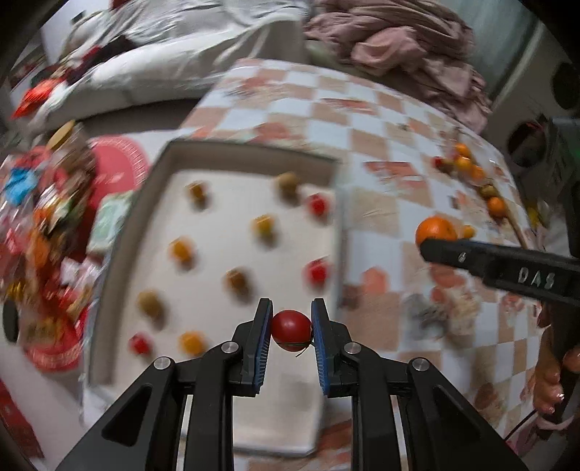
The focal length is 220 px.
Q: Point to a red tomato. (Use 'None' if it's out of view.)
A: [290, 330]
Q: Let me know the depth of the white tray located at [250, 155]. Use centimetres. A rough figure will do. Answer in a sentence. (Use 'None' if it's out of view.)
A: In camera coordinates, the white tray located at [250, 155] has a depth of 24 cm.
